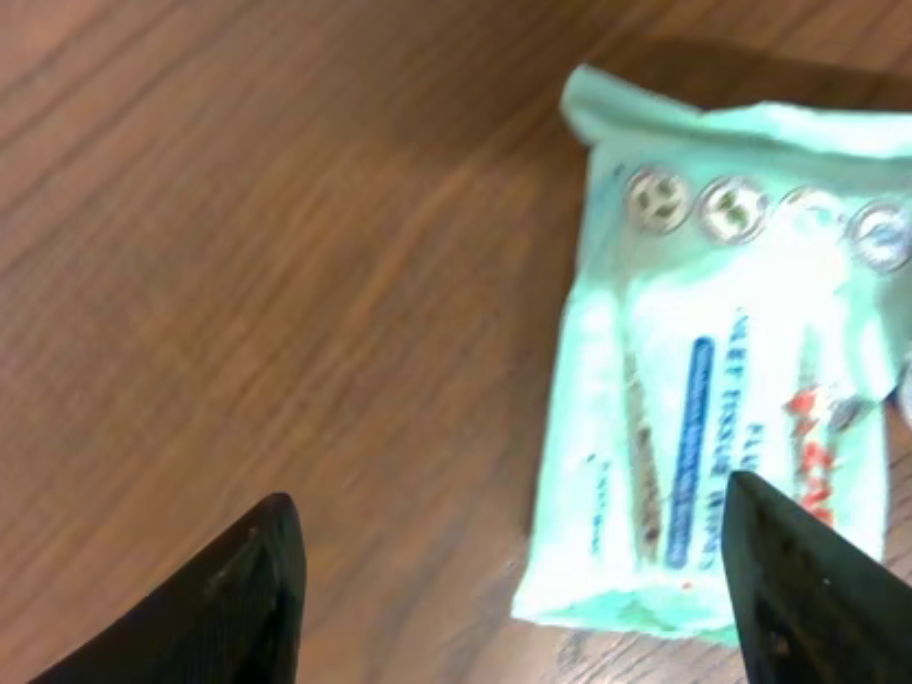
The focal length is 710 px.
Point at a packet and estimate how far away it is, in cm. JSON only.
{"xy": [742, 314], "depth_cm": 14.8}
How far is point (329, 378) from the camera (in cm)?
20.1
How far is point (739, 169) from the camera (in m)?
0.151
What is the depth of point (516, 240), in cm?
18.7
